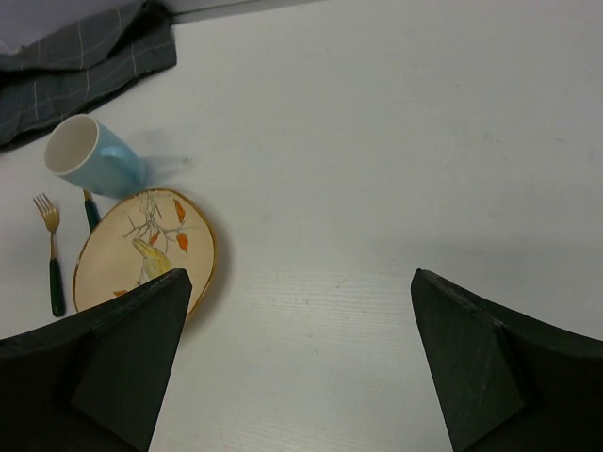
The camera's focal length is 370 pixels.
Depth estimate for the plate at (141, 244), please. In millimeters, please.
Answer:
roughly 467 mm
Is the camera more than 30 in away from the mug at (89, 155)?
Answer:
no
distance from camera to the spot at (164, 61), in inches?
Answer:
roughly 22.8 in
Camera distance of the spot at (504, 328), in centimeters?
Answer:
roughly 8.3 cm
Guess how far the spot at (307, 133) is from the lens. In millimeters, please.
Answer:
roughly 452 mm
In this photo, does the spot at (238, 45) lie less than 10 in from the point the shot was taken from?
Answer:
no
